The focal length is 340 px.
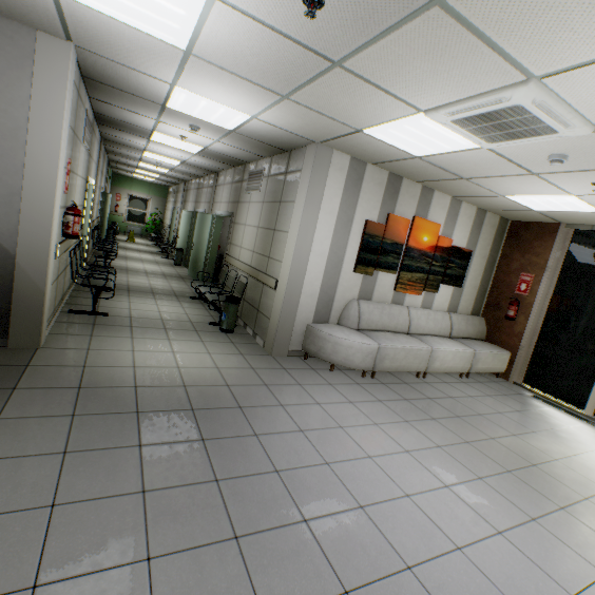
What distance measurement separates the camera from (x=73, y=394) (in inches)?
127

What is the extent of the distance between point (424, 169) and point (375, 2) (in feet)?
11.0

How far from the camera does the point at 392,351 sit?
211 inches

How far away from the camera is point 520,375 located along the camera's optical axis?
22.7 ft

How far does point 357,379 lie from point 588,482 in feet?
9.29

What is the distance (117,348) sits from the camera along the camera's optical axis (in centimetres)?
442

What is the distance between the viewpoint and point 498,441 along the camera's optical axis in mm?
4181

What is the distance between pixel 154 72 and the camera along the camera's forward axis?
367 centimetres

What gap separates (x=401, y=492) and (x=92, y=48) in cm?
514

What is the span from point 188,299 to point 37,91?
4.96 metres

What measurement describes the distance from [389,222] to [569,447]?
406 cm

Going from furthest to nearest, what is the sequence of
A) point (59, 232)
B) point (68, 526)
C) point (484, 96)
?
point (59, 232) → point (484, 96) → point (68, 526)

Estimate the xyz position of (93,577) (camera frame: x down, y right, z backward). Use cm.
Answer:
(141, -103, -172)

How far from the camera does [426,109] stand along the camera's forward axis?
3.09 m

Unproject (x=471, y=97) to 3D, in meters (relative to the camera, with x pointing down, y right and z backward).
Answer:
(-1.62, 1.41, -2.71)

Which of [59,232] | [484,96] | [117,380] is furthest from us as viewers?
[59,232]

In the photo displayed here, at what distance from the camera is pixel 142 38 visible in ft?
9.79

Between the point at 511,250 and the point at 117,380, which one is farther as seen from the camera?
the point at 511,250

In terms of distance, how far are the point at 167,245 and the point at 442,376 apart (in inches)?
481

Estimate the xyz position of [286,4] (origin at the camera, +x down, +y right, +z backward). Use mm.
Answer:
(-1860, -70, -2127)

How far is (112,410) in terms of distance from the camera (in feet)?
10.2

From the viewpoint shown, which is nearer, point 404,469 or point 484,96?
point 484,96

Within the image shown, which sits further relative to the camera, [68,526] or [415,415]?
[415,415]
